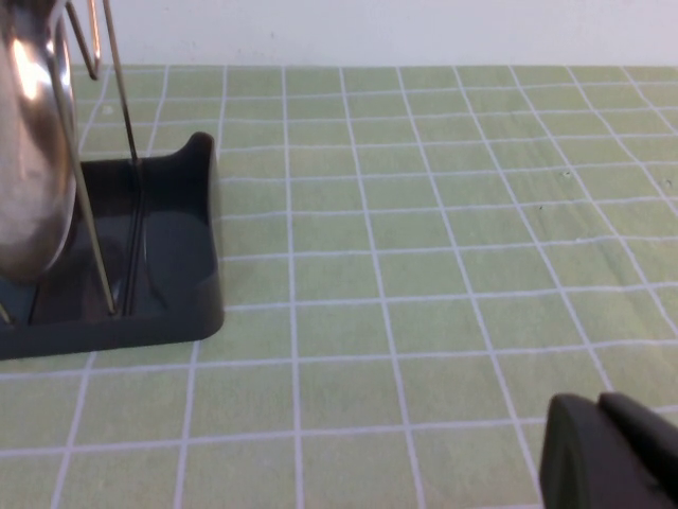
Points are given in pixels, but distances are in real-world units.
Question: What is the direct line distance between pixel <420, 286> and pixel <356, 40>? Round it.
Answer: Somewhere around 0.27 m.

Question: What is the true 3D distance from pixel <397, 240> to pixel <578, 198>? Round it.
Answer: The distance is about 0.13 m.

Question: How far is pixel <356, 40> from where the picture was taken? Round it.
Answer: 0.53 m.

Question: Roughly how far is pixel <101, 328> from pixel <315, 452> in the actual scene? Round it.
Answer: It's about 0.12 m.

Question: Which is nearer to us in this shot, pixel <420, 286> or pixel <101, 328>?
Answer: Pixel <101, 328> is closer.

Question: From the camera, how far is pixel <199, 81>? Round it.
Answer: It's 0.52 m away.

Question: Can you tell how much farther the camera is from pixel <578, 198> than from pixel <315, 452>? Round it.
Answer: by 0.14 m

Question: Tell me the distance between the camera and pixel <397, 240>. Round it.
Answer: Roughly 0.38 m.

